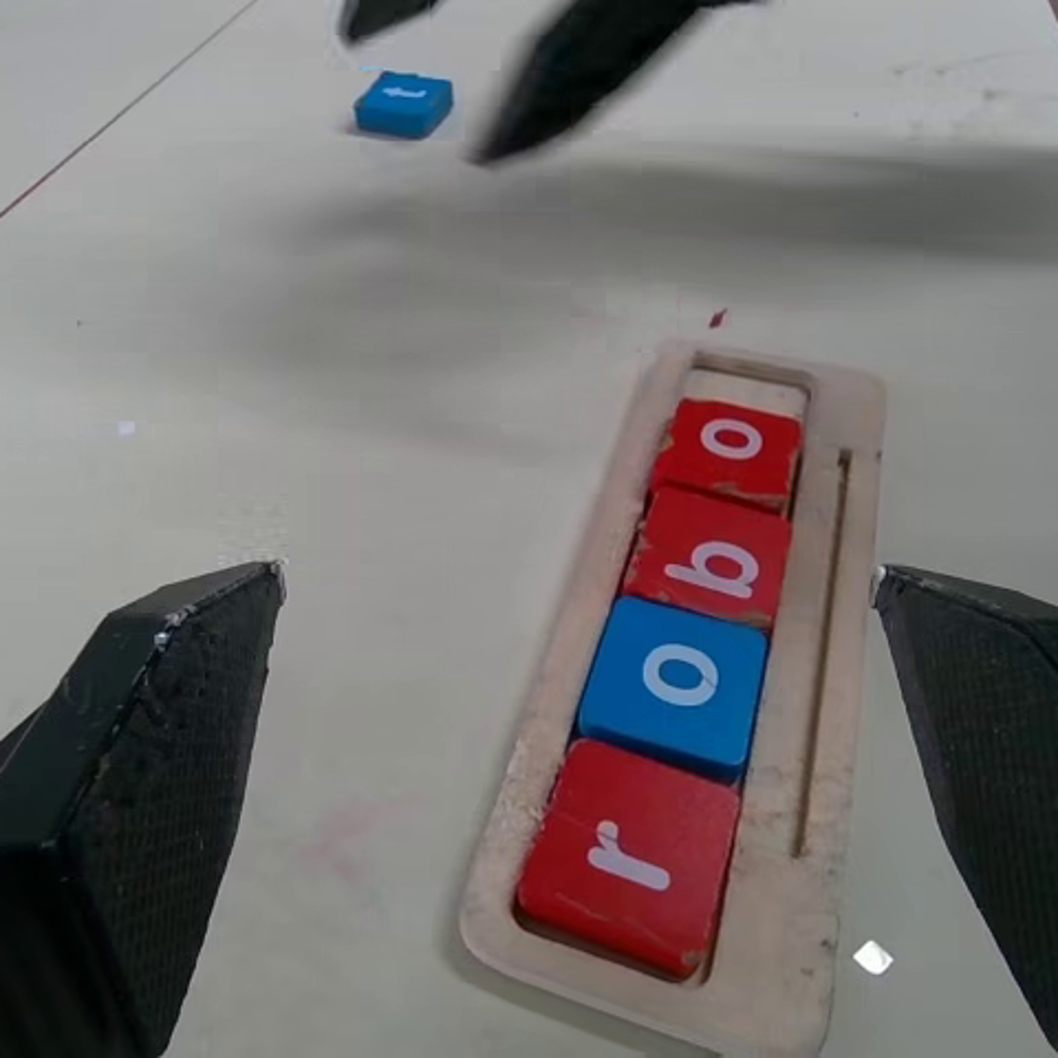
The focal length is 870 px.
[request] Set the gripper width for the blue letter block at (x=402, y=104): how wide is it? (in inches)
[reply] 1.4 in
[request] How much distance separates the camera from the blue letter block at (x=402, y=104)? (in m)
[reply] 0.333 m
